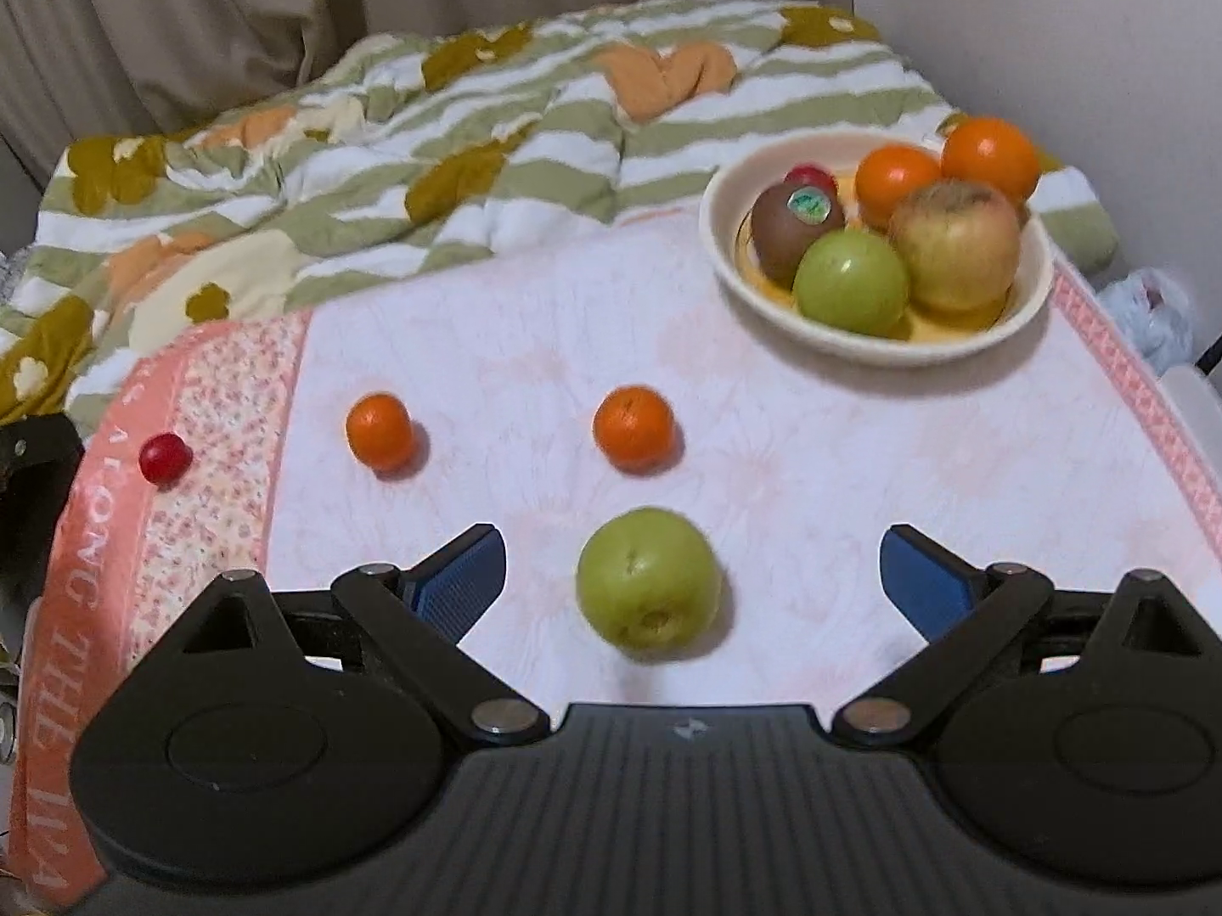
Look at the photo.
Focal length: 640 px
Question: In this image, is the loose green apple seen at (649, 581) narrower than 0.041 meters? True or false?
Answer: false

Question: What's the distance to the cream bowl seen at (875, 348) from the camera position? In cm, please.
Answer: 27.5

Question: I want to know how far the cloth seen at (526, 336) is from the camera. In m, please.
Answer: 0.339

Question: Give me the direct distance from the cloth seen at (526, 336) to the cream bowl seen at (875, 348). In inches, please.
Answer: 7.2

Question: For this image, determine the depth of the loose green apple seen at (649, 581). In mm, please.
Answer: 206

